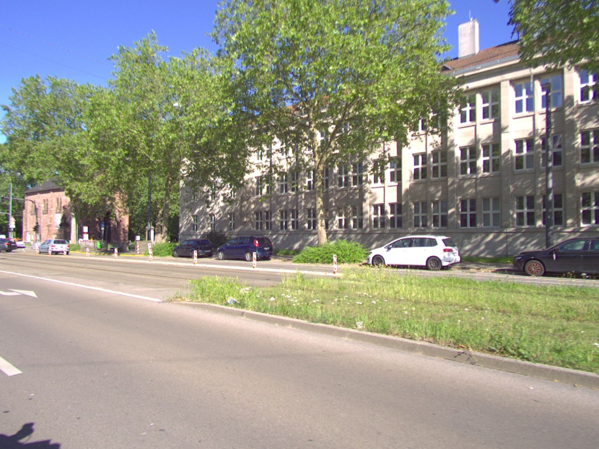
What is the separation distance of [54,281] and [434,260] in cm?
1507

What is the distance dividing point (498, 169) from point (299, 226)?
19.8 metres

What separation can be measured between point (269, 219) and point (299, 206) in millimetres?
4299

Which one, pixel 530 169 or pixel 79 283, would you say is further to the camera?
pixel 530 169

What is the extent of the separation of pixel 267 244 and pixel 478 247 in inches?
548

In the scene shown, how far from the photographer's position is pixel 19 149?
1590 inches

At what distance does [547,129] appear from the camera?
2491 centimetres

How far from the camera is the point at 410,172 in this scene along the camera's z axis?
98.3ft

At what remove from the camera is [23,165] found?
150 ft

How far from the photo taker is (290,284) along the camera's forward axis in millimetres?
10269

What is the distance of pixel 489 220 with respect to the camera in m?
27.2

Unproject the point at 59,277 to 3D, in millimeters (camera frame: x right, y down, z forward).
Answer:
(-8260, 1780, 12921)

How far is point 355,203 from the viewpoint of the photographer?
32774 millimetres

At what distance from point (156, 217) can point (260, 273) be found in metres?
68.6

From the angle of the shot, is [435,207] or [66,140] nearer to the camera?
[435,207]

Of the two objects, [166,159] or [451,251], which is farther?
[166,159]

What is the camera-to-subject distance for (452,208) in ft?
91.4

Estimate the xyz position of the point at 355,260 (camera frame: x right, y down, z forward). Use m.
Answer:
(3.06, 1.91, 21.86)

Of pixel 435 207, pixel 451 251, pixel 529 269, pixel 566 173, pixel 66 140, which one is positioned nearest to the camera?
pixel 529 269

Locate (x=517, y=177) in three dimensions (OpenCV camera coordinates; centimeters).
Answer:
(1367, -286, 2581)

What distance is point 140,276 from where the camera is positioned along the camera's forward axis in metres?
13.6

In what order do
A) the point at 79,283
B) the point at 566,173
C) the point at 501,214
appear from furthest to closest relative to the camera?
the point at 501,214 → the point at 566,173 → the point at 79,283

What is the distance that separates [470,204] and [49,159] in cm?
3994
